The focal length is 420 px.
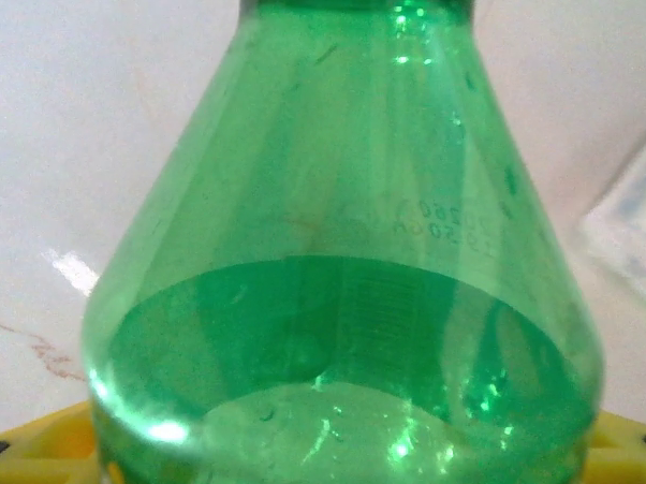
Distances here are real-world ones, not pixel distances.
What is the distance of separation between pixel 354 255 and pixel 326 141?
1.34 inches

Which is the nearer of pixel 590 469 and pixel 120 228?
pixel 590 469

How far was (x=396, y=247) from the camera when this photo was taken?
126 millimetres

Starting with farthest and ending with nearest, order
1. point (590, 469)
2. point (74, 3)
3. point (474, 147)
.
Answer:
point (474, 147) → point (74, 3) → point (590, 469)

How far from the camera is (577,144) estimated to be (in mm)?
127

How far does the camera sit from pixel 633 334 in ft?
0.472

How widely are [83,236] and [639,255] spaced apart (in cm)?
16.7

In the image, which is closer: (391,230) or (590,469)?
(590,469)

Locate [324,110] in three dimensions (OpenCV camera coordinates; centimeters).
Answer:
(0.0, -3.7, 11.8)

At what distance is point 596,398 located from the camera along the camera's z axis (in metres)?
0.144

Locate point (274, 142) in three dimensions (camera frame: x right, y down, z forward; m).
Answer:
(-0.014, -0.028, 0.118)

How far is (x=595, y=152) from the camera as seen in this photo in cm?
12.9

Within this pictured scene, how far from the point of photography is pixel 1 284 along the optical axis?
111mm

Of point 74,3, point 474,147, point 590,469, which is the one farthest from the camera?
point 474,147

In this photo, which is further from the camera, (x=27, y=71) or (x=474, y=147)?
(x=474, y=147)

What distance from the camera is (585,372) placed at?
14.3 cm

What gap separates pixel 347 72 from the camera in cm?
11.8

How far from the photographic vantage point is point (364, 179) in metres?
0.122

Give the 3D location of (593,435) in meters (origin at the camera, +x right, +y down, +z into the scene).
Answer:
(0.042, 0.030, 0.065)

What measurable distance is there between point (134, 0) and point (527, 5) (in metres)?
0.105

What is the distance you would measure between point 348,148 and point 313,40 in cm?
3.1

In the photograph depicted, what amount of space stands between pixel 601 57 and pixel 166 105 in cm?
12.5
